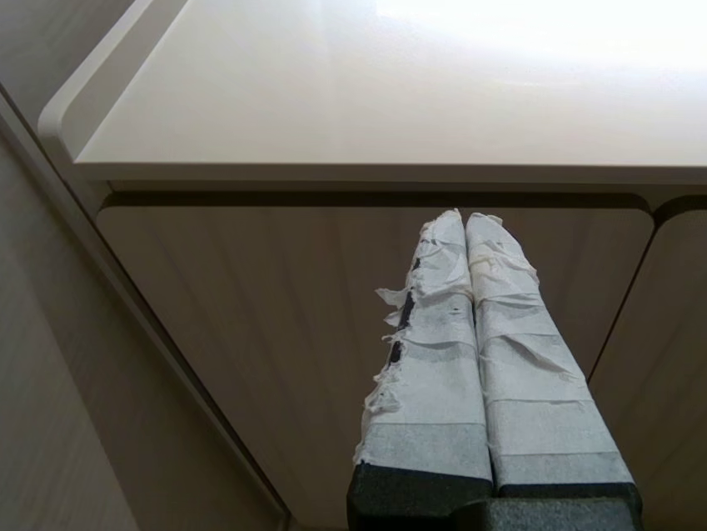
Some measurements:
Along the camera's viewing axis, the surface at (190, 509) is 676 mm out.
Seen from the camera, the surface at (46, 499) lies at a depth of 442 mm.
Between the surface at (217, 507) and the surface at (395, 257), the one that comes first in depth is the surface at (395, 257).
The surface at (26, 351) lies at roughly 420 mm from the camera.
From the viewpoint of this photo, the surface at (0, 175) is 395 mm away.
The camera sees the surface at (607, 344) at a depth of 462 mm.
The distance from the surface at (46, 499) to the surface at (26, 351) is 119 mm.
